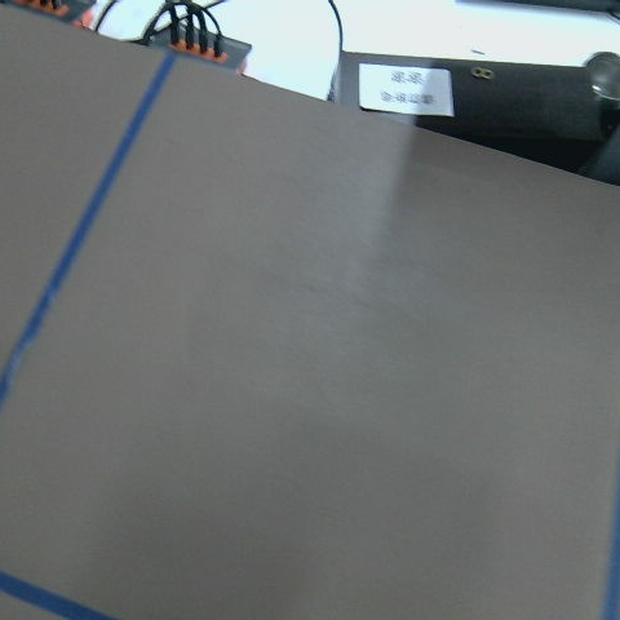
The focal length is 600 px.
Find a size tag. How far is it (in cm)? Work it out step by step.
Location: (389, 89)
Endpoints: (359, 87), (451, 93)
Size in the image = sqrt((451 - 359)^2 + (93 - 87)^2) = 92 px
Physical size ≈ 7.8 cm
Distance from the camera = focal length * physical size / size in the image = 600 * 7.8 / 92 = 50.9 cm
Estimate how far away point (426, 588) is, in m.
0.359
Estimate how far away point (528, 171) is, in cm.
46.1
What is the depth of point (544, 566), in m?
0.364
